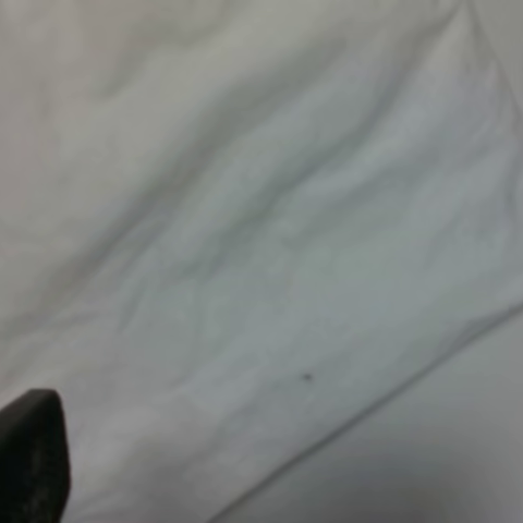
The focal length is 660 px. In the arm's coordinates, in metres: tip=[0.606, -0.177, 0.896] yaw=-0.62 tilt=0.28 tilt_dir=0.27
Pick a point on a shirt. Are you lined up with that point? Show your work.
Shirt: pixel (257, 241)
Where the gripper would land: (230, 270)
Offset right in the image ≈ 0.012 m
Offset up in the image ≈ 0.011 m
Image right, in the arm's axes = (cos(yaw), sin(yaw)) = (cos(-0.62), sin(-0.62)) = (0.814, -0.581)
Image up, in the arm's axes = (-sin(yaw), cos(yaw)) = (0.581, 0.814)
Move = offset right * image right + offset up * image up = 0.012 * (0.814, -0.581) + 0.011 * (0.581, 0.814) = (0.016, 0.002) m
New position = tip + move = (0.606, -0.177) + (0.016, 0.002) = (0.622, -0.175) m
Length of the move = sqrt(0.016^2 + 0.002^2) = 0.016 m
Lined up (within 0.02 m)? 0.016 < 0.02, so yes
